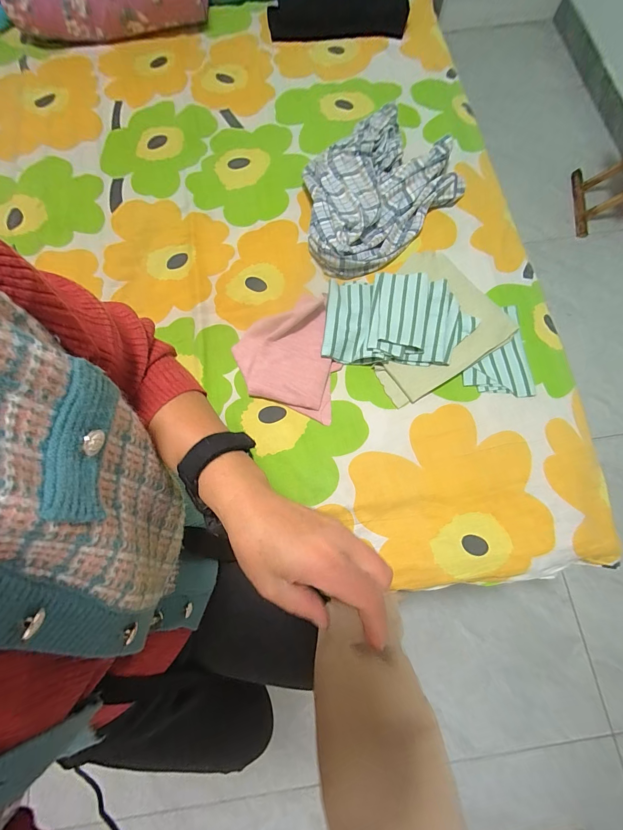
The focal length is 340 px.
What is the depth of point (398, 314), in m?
0.64
